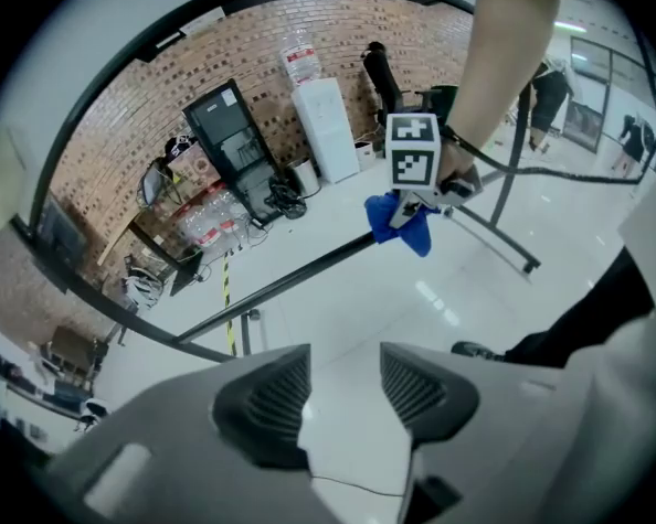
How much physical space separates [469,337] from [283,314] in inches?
29.84

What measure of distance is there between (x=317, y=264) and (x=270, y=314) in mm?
550

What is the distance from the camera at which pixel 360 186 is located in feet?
4.062

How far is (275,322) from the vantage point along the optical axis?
0.727 metres

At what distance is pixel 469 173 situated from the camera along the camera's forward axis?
0.616 feet

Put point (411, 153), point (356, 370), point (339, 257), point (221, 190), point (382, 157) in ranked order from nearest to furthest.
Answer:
point (411, 153)
point (339, 257)
point (356, 370)
point (221, 190)
point (382, 157)

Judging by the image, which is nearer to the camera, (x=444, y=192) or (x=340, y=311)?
(x=444, y=192)

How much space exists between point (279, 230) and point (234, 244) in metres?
0.388

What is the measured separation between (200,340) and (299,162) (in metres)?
1.516

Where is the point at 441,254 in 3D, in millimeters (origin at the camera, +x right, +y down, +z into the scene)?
(514, -37, 666)

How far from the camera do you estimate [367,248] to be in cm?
82.6

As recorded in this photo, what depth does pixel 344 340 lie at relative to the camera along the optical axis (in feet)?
1.925

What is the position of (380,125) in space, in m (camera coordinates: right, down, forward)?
(0.549, -1.497, 1.462)

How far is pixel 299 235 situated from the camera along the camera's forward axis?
1077 mm

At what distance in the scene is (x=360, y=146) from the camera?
1356 millimetres

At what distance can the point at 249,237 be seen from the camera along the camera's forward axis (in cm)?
122.7

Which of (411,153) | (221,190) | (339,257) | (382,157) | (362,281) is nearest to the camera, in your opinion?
(411,153)

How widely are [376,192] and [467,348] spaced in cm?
107.7

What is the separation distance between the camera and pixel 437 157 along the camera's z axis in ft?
0.484

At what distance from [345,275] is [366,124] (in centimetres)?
164.8

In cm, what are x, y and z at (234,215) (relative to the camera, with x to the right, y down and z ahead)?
(-69.8, -34.6, 114.2)

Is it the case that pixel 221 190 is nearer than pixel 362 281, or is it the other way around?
pixel 362 281

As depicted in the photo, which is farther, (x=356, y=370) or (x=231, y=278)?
(x=231, y=278)
